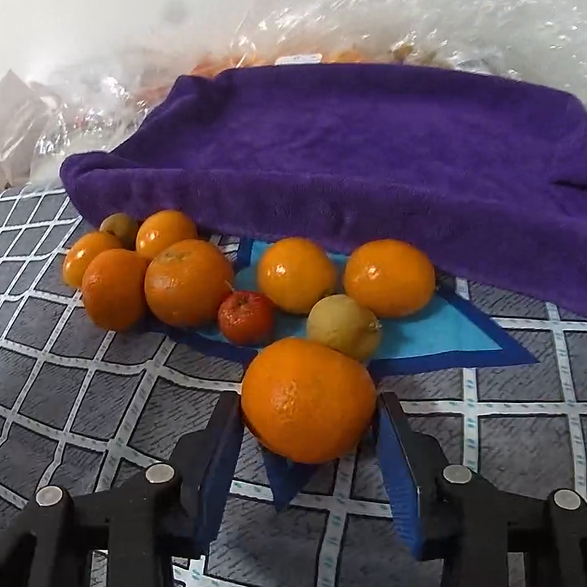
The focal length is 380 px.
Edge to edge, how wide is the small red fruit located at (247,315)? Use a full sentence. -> The estimated width of the small red fruit located at (247,315) is 23 millimeters.
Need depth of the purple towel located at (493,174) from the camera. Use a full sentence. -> From the lens, the purple towel located at (493,174) is about 202 millimeters away.
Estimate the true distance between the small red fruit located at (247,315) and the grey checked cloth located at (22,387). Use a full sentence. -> The segment joining the small red fruit located at (247,315) and the grey checked cloth located at (22,387) has a length of 133 millimeters.
